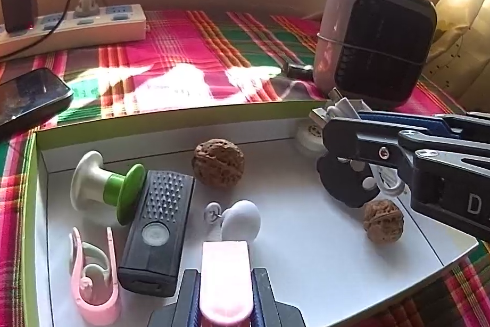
What's nearer the camera in this picture, the black phone at (35, 96) or the black remote?
Answer: Looks like the black remote.
Before the grasp: does the black remote fit within a 5 centimetres grip aperture?
Answer: yes
What is the Euclidean distance between the black phone at (35, 96) and the black remote at (148, 269)? I need it in centimeters.
Answer: Around 19.1 centimetres, point to point.
